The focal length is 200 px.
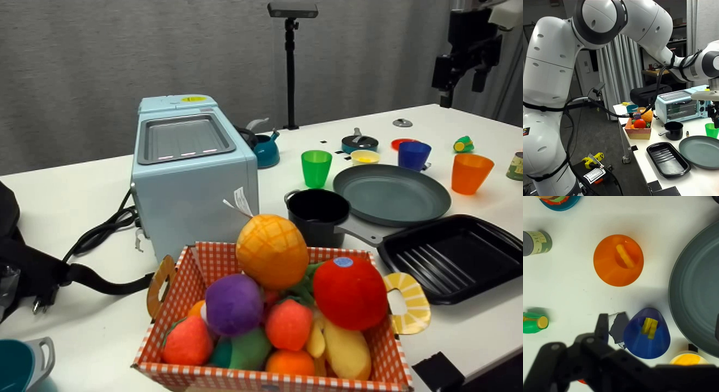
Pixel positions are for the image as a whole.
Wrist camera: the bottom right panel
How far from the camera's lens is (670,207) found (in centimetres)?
33.7

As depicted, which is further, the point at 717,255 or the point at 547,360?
the point at 717,255

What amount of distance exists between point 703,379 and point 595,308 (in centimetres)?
34.9

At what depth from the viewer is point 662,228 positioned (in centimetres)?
35.0

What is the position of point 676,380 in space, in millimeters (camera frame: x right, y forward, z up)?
(23, 83, -36)

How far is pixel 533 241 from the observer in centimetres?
34.9

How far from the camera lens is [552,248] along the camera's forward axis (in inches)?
16.03

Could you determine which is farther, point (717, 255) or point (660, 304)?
point (660, 304)

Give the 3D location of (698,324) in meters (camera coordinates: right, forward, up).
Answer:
(0.145, 0.373, -0.056)

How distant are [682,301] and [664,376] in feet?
0.989

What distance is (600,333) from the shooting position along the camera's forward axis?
0.127 meters

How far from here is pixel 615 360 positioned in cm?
9.1

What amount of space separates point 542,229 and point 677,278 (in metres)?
0.279

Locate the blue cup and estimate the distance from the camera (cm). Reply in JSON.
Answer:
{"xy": [647, 346], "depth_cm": 36.0}

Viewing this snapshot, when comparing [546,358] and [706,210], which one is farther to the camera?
[706,210]

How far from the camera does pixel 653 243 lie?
0.360 metres

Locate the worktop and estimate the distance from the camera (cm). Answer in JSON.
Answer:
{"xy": [569, 286], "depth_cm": 42.2}

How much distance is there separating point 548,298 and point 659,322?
9.82 inches

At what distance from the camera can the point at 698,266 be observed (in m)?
0.350
